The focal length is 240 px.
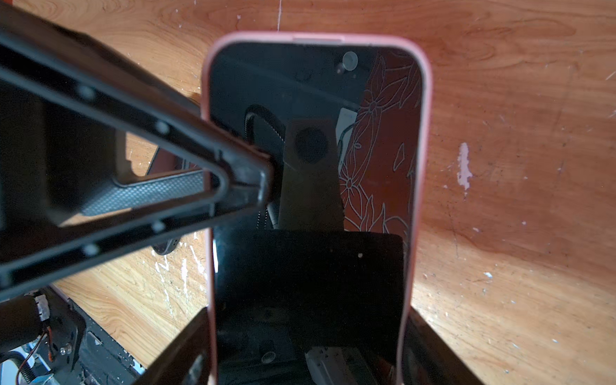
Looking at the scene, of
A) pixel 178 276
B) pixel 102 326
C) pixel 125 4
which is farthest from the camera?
pixel 102 326

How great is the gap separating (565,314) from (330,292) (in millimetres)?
154

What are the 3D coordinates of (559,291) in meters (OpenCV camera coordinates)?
(0.147, 0.054, 0.140)

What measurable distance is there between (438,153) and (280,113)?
12.8 centimetres

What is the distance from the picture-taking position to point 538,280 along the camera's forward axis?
144mm

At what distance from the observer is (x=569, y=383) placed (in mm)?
140

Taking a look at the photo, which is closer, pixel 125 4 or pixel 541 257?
pixel 541 257

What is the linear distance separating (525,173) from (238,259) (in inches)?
6.77

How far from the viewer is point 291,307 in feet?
0.286

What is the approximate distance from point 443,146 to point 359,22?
11.0 cm

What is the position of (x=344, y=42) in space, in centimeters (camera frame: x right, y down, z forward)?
(1.2, -4.7, 7.6)

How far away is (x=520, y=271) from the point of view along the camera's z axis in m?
0.147

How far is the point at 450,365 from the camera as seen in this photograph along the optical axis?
6.6cm

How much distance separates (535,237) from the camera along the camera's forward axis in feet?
0.471

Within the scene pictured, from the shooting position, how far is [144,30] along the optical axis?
272 mm

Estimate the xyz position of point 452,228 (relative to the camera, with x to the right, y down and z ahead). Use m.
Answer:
(0.097, 0.022, 0.160)

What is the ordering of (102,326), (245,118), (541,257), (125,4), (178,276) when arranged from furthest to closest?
(102,326), (125,4), (178,276), (541,257), (245,118)

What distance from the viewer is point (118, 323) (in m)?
0.300

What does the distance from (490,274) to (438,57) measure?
0.454 ft

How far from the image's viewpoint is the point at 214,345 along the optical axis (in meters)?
0.093

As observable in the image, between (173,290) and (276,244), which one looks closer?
(276,244)

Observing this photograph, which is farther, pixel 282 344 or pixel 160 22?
pixel 160 22

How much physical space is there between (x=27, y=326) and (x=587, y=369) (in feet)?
1.914
